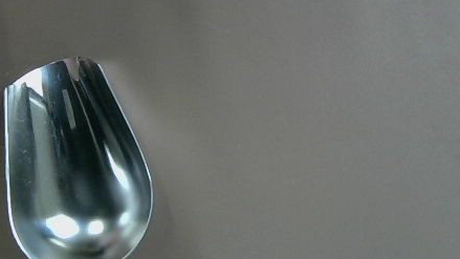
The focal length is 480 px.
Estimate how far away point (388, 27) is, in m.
0.36
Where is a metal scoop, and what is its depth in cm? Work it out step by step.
Pixel: (80, 197)
Endpoints: (8, 205), (150, 202)
Apparent size = √((150 − 8)² + (205 − 202)²) = 142 px
Physical size ≈ 9.6 cm
Depth = focal length × physical size ÷ apparent size = 480 × 9.6 ÷ 142 = 32.5 cm
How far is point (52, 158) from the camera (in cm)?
33.4
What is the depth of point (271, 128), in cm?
35.8
